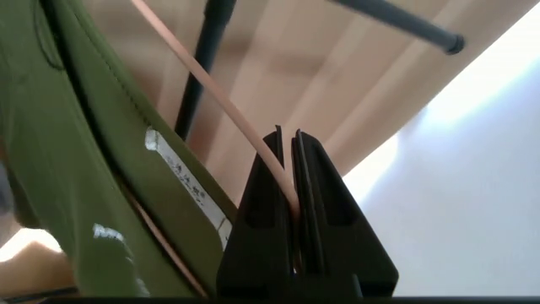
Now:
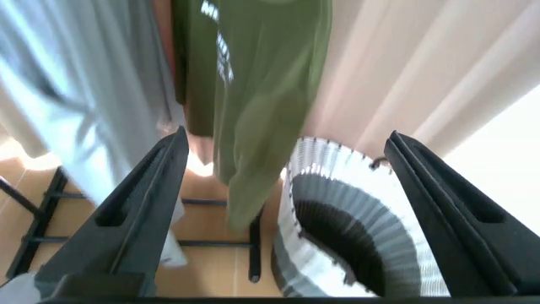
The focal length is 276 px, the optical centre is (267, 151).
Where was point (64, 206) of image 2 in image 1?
out of view
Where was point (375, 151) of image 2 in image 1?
hidden
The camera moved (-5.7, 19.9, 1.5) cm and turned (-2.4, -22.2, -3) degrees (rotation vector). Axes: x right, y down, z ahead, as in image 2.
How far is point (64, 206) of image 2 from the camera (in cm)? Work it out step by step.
In image 1: out of view, so can't triangulate
Estimated depth ≈ 95.8 cm
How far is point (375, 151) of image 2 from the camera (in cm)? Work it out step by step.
In image 1: hidden, so can't triangulate
Estimated depth ≈ 96.9 cm
